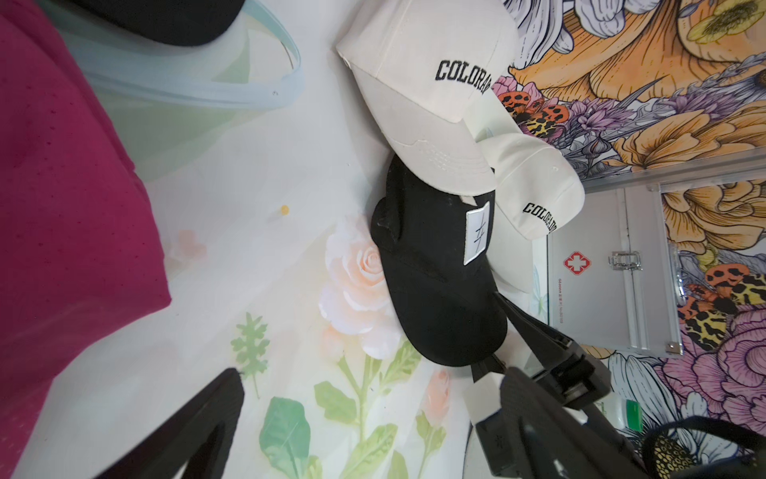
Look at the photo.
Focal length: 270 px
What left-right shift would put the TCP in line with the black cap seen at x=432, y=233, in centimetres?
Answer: 4.8 centimetres to the right.
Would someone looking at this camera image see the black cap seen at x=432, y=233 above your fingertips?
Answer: Yes.
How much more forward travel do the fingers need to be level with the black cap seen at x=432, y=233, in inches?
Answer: Around 5.5 inches.
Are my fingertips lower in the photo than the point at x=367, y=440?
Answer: No.
